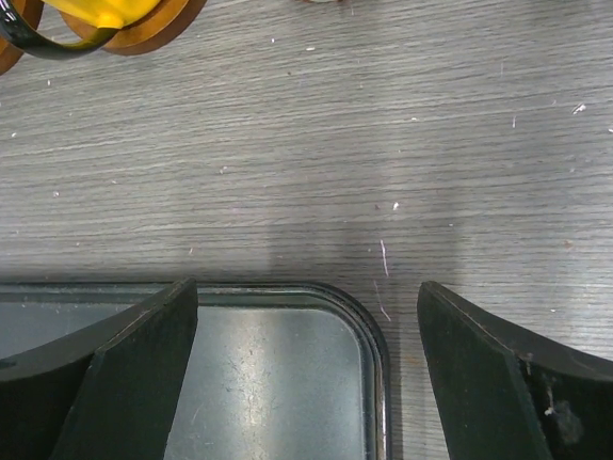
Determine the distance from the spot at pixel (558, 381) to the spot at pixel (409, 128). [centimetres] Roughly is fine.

They're about 15 centimetres apart.

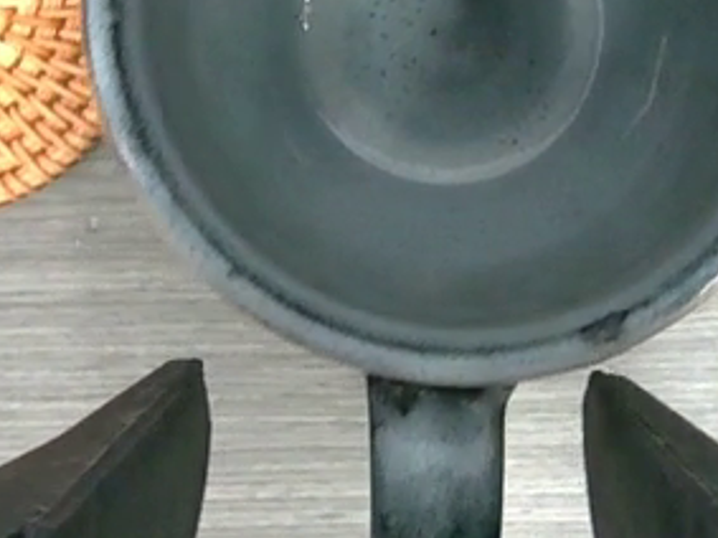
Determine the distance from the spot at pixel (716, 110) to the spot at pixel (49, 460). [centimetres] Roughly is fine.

They're about 8 centimetres apart.

